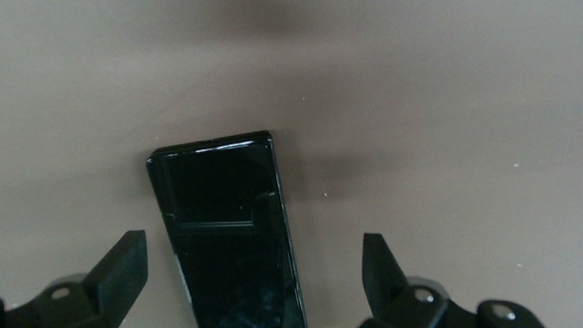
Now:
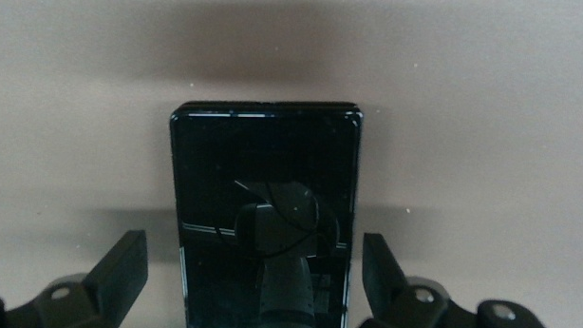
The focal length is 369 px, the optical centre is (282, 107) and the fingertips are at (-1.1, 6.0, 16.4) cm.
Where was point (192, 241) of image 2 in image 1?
[188, 236]
